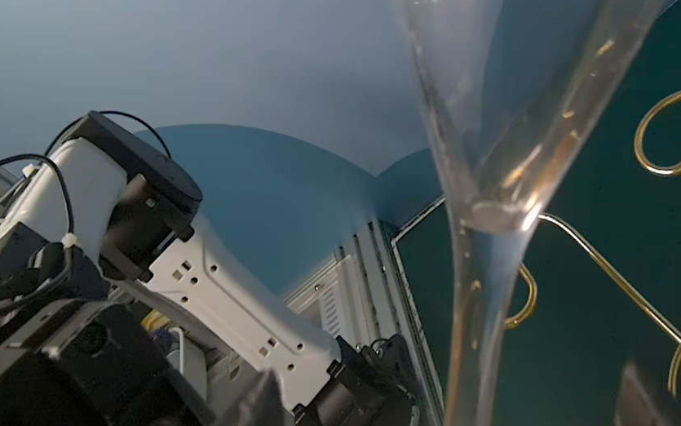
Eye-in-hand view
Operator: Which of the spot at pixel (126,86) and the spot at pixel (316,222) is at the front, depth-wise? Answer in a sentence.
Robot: Of the spot at pixel (126,86) and the spot at pixel (316,222), the lower depth value goes to the spot at pixel (126,86).
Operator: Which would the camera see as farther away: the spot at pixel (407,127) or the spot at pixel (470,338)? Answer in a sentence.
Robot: Depth comparison of the spot at pixel (407,127) and the spot at pixel (470,338): the farther is the spot at pixel (407,127).
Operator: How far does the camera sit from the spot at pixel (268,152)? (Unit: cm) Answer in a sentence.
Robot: In this image, the depth of the spot at pixel (268,152) is roughly 83.8 cm.
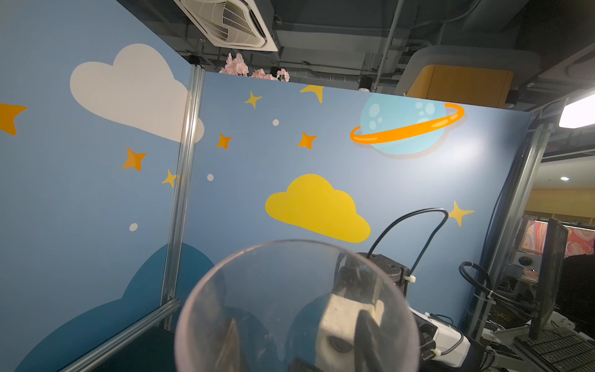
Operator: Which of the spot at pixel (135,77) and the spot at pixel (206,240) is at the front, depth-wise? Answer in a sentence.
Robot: Of the spot at pixel (135,77) and the spot at pixel (206,240), the lower depth value goes to the spot at pixel (135,77).
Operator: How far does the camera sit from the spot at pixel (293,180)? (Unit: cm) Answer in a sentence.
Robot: In this image, the depth of the spot at pixel (293,180) is roughly 70.8 cm.
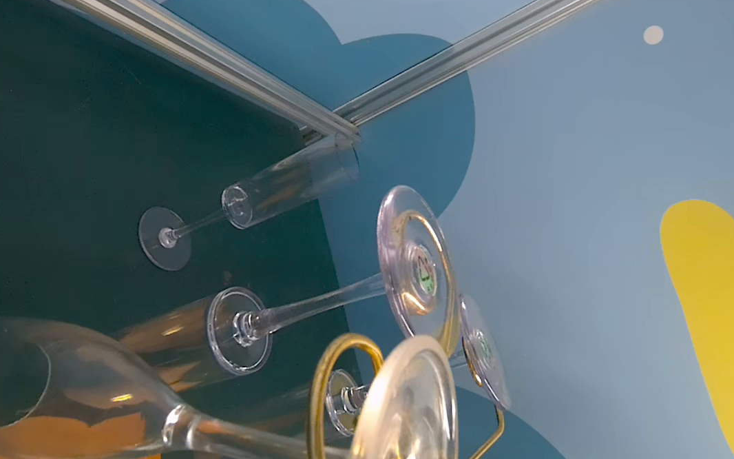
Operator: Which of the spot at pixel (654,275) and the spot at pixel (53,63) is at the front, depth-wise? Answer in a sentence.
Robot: Of the spot at pixel (654,275) and the spot at pixel (53,63), the lower depth value goes to the spot at pixel (53,63).
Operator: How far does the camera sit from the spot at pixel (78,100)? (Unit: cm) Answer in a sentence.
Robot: In this image, the depth of the spot at pixel (78,100) is roughly 46.6 cm.
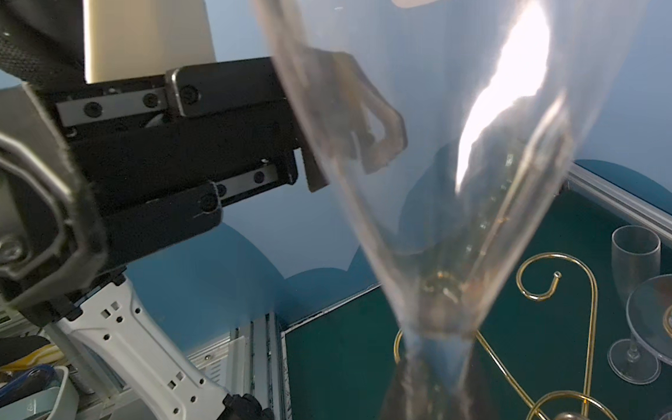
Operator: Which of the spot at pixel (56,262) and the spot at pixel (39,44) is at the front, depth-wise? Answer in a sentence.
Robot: Of the spot at pixel (56,262) and the spot at pixel (39,44), the lower depth value goes to the spot at pixel (56,262).
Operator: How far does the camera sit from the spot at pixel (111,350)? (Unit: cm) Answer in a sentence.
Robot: In this image, the depth of the spot at pixel (111,350) is roughly 51.4 cm.
